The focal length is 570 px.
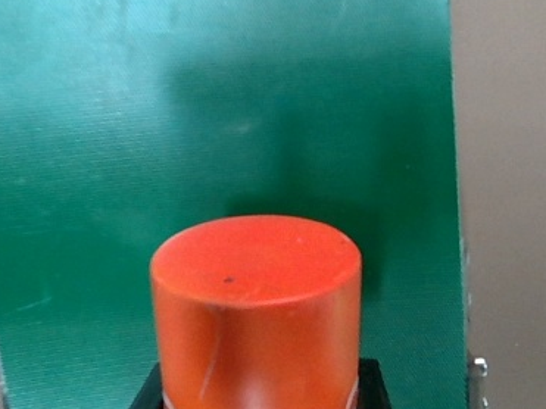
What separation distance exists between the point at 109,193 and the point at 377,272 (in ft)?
0.277

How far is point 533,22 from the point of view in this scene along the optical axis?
228 millimetres

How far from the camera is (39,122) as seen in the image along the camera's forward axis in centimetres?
16.6

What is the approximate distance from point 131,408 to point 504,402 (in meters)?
0.198

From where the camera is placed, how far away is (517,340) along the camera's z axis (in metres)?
0.259

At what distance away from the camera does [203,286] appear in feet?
0.367

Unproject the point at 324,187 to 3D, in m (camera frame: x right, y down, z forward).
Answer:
(0.016, -0.005, 0.171)

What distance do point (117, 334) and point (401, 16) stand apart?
0.422ft

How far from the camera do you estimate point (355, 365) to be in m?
0.128

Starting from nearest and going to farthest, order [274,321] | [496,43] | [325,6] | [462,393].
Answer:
1. [274,321]
2. [325,6]
3. [462,393]
4. [496,43]

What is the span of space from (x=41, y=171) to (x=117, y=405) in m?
0.078

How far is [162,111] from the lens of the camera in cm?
16.5

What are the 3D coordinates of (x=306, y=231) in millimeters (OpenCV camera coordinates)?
(8, 6, 132)

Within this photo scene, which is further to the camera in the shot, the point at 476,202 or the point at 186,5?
the point at 476,202

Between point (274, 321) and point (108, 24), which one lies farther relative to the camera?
point (108, 24)

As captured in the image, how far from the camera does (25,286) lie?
0.585 ft

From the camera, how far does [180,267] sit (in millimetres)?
119

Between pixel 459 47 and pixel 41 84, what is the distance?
0.160m

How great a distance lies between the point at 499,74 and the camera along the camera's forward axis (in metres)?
0.232

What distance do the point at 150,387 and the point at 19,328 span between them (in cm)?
6.0

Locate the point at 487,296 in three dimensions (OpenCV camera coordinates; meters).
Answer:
(0.096, 0.041, 0.252)

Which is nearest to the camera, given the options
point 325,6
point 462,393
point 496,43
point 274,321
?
point 274,321

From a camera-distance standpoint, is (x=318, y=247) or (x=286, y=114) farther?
(x=286, y=114)
